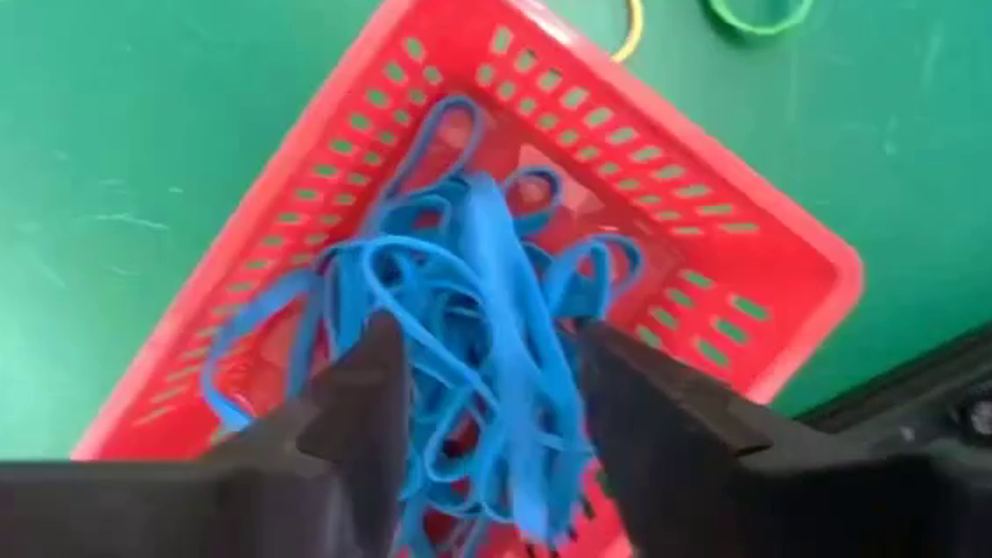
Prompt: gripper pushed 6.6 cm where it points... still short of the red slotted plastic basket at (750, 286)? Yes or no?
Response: no

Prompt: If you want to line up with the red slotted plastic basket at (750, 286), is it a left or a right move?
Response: right

